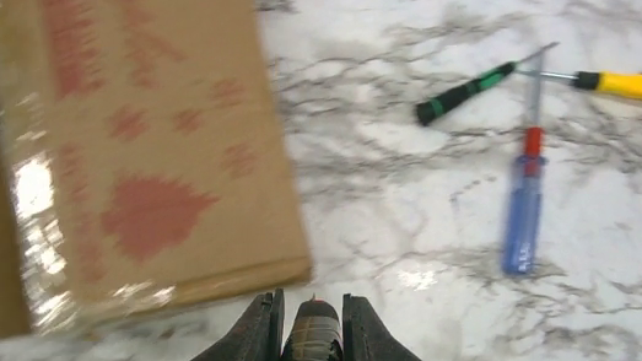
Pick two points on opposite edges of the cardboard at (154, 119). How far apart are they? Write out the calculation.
Actual size ≈ 13.4 cm
Opposite edges: (4, 145), (272, 100)
Size in pixels = sqrt((272 - 4)^2 + (145 - 100)^2) = 272 px
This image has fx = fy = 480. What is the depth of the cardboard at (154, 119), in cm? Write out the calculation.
Distance = focal length * actual size / size in pixels = 480 * 13.4 / 272 = 23.6 cm
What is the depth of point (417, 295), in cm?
37.6
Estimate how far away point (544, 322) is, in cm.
38.4
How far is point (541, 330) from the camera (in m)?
0.383
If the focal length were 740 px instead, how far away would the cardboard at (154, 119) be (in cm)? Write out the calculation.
Distance = focal length * actual size / size in pixels = 740 * 13.4 / 272 = 36.5 cm
